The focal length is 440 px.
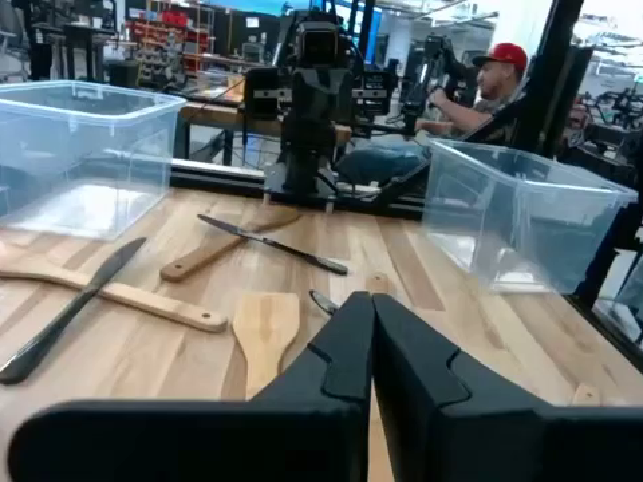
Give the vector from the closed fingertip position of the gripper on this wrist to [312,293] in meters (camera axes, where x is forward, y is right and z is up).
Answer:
(0.313, -0.021, -0.031)

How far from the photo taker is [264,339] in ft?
1.159

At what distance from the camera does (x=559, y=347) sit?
1.345 feet

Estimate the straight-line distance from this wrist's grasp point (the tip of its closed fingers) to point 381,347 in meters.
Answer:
0.024

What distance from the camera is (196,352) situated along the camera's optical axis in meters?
0.330

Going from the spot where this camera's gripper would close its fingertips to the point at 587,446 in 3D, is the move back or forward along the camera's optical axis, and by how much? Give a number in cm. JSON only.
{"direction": "back", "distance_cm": 7.5}

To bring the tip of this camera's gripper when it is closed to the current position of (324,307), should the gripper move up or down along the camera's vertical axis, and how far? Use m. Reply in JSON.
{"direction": "down", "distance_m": 0.042}

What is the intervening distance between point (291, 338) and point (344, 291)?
0.346ft

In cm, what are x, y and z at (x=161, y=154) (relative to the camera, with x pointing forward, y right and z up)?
(62.0, -22.7, 12.2)

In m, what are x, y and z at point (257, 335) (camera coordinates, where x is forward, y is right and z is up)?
(0.355, -0.052, -0.077)

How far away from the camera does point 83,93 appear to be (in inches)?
26.31

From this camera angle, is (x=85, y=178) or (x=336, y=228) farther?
(x=336, y=228)

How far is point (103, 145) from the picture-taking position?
0.479m

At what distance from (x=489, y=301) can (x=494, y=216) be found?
11.5 centimetres

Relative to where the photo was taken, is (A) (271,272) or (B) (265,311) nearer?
(B) (265,311)

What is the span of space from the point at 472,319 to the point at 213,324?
9.97 inches

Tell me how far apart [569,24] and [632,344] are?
0.506 meters

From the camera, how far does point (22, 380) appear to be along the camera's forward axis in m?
0.282

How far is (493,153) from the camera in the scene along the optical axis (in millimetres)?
724

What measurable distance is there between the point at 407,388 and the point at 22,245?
496 millimetres

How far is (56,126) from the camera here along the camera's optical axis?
0.467 meters

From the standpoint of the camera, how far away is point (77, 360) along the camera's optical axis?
30.3cm

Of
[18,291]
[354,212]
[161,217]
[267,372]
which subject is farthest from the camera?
[354,212]

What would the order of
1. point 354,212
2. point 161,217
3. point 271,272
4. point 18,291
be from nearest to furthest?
point 18,291
point 271,272
point 161,217
point 354,212

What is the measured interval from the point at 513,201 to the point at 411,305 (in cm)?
18.1

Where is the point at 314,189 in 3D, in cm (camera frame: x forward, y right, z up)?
(73.2, -1.2, 8.6)
